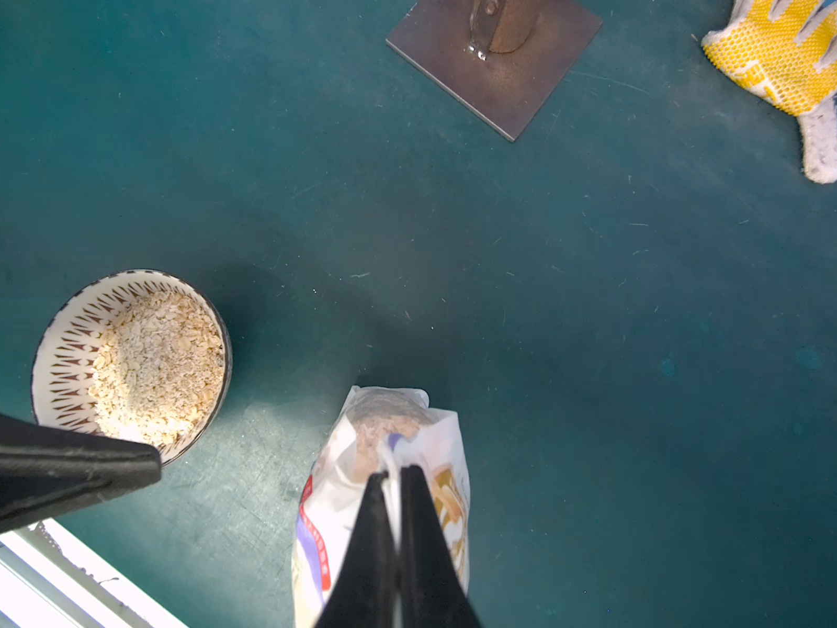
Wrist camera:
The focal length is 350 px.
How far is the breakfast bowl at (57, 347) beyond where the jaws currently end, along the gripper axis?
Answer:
About 4.7in.
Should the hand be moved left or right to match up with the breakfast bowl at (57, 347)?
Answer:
Left, I think.
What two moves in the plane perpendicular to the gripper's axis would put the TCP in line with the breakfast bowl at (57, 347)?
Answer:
It's 8.0in to the left and 1.3in down.
